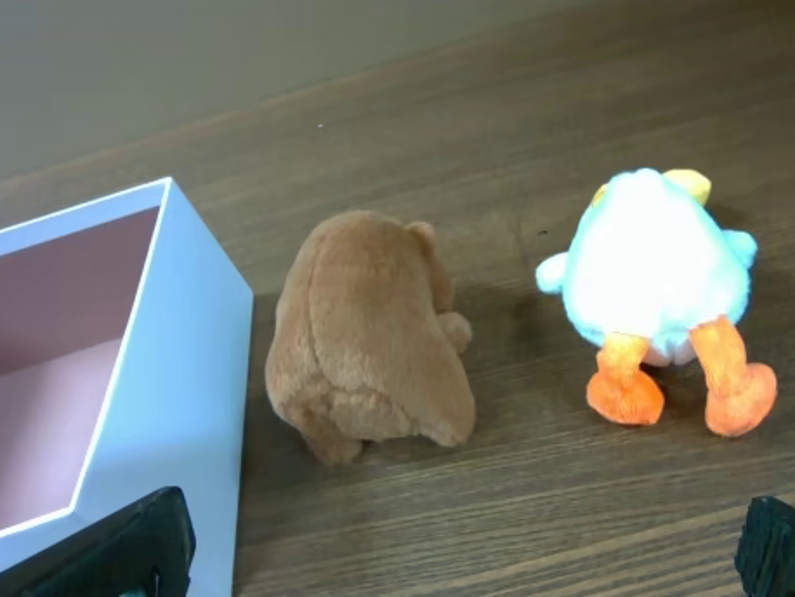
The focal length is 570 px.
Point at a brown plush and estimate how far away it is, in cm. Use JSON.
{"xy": [367, 382], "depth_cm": 21.4}
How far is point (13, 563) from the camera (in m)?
0.176
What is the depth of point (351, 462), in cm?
26.2
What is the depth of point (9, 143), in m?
0.556
